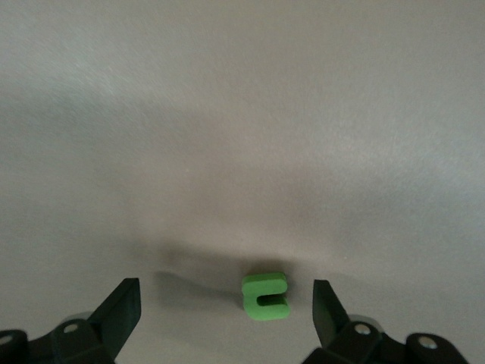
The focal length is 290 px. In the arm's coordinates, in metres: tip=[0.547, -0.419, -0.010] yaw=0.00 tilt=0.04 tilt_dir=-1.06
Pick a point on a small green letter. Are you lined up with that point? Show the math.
Small green letter: at (266, 296)
Going straight down, the gripper lands at: (226, 296)
Error right in the picture ≈ 0.022 m
Error up in the picture ≈ 0.001 m
Picture right, in the arm's axes = (cos(yaw), sin(yaw)) = (cos(0.00), sin(0.00)) = (1.000, 0.000)
Picture up, in the arm's axes = (-sin(yaw), cos(yaw)) = (0.000, 1.000)
Move = error right · picture right + error up · picture up = 0.022 · (1.000, 0.000) + 0.001 · (0.000, 1.000) = (0.022, 0.001) m
Goal = tip + move = (0.547, -0.419) + (0.022, 0.001) = (0.569, -0.418) m
Distance to move = √(0.022² + 0.001²) = 0.022 m
Lined up (within 0.02 m)? 0.022 ≥ 0.02, so no
